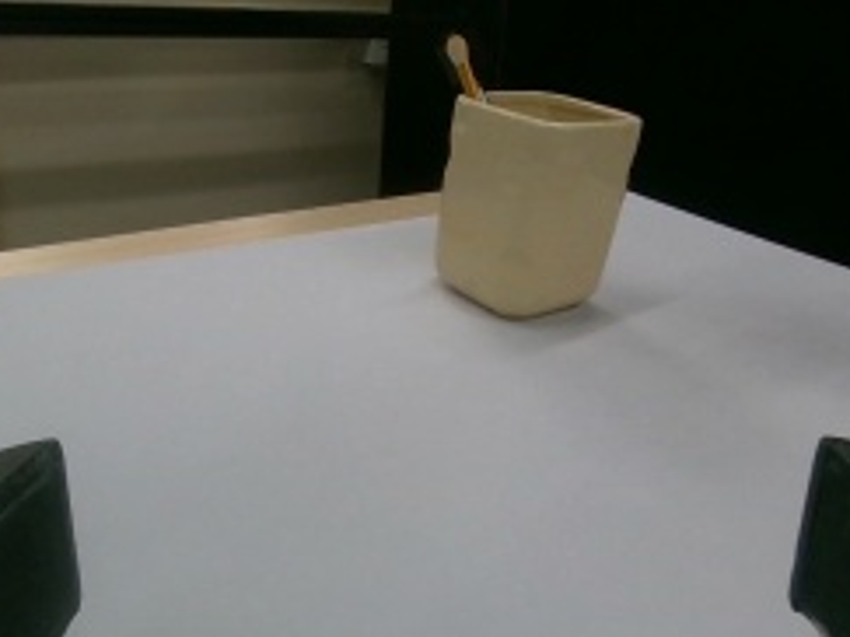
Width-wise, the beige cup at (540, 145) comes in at 9.6 cm.
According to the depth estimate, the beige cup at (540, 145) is 38.2 cm from the camera.
